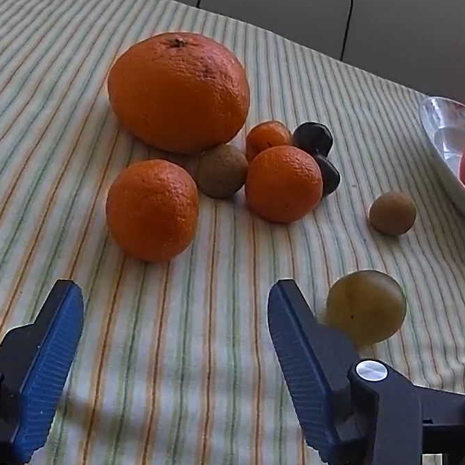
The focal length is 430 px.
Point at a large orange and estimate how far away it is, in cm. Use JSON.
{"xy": [178, 89], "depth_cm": 19.3}
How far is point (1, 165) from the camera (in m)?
0.186
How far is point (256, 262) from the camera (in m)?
0.183
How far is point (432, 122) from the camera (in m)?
0.298
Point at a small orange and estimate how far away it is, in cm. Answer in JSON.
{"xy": [282, 177], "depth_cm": 19.1}
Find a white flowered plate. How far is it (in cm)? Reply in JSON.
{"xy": [448, 120], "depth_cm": 31.2}
